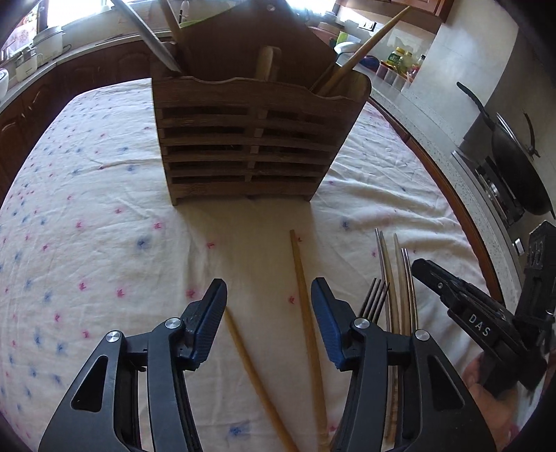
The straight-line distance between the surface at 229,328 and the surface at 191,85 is 15.9cm.
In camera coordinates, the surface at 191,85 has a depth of 9.9cm.
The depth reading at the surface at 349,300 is 17.0cm.
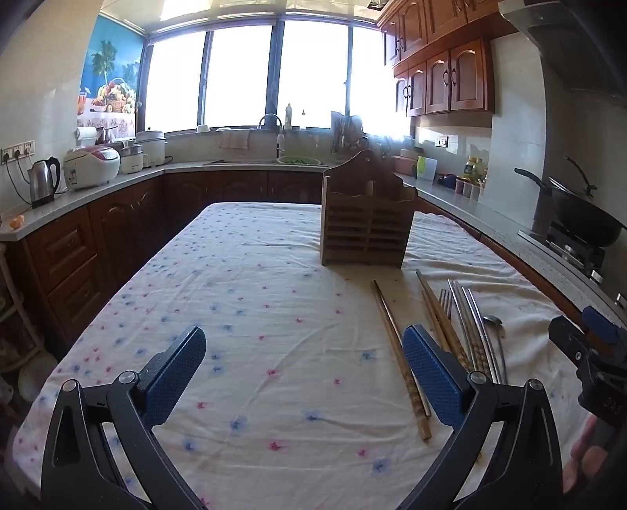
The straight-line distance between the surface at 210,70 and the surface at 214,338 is 241.7cm.
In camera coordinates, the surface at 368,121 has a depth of 188.2cm.
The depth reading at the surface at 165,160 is 168.6cm.
